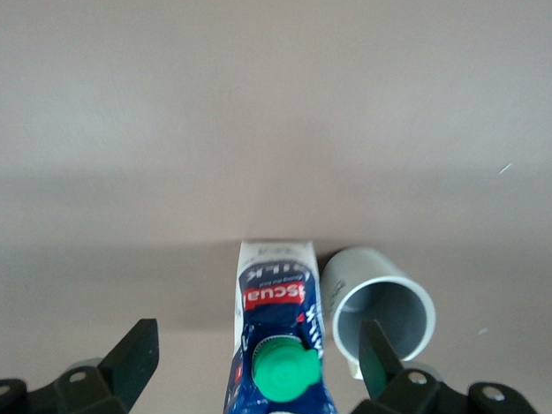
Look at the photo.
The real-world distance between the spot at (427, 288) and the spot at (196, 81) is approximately 32 centimeters.
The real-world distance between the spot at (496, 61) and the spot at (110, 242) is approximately 43 centimeters.
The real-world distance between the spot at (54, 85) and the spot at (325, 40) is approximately 26 centimeters.
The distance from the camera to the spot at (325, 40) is 33 centimeters.
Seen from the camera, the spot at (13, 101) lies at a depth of 34 centimeters.
